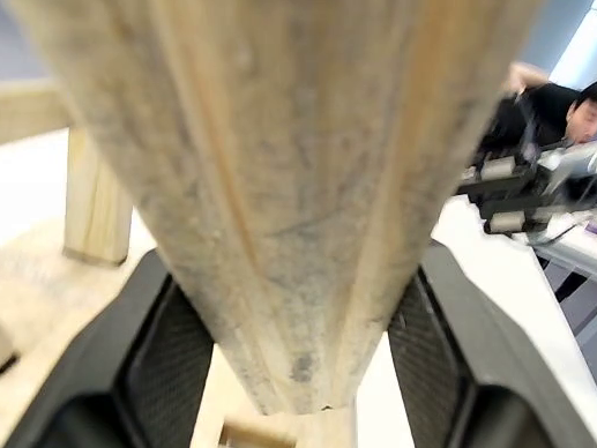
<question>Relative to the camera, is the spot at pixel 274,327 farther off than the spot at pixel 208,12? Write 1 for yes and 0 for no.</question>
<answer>1</answer>
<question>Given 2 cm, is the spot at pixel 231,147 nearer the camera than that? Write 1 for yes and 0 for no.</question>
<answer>0</answer>
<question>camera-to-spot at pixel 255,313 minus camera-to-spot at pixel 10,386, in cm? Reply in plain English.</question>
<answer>I'd say -11.9 cm.</answer>
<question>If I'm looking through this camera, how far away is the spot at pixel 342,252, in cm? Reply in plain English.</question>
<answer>Looks like 5.5 cm.</answer>
